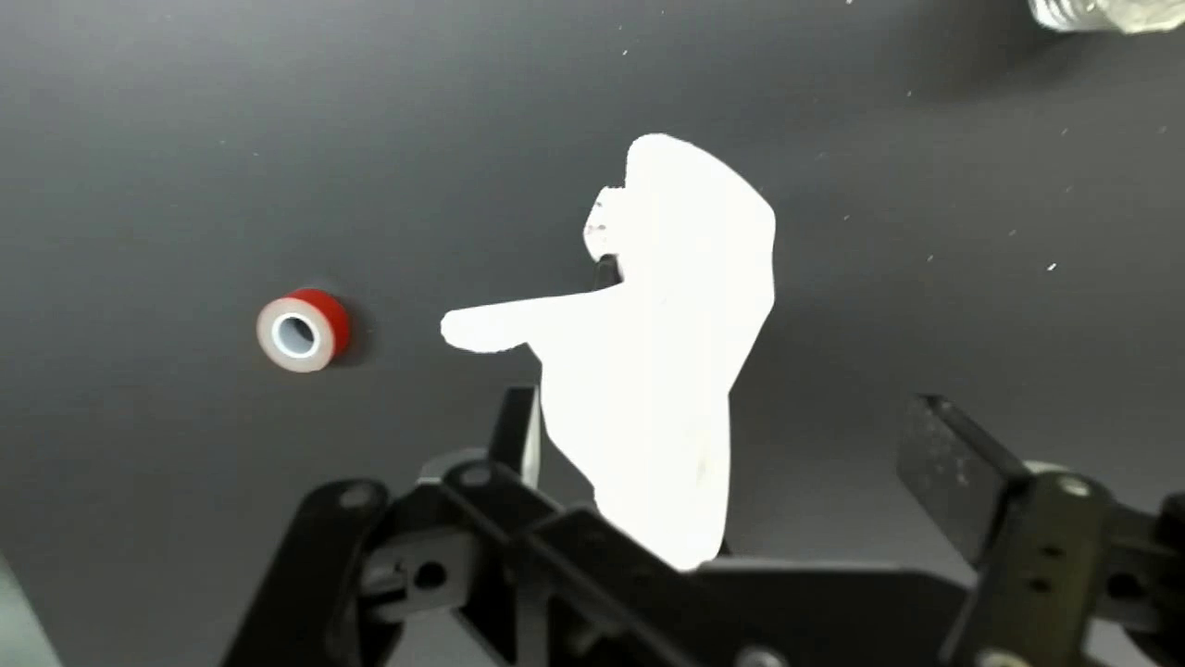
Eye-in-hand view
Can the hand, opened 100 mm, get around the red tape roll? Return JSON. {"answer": true}
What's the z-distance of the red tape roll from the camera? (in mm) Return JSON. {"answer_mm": 462}
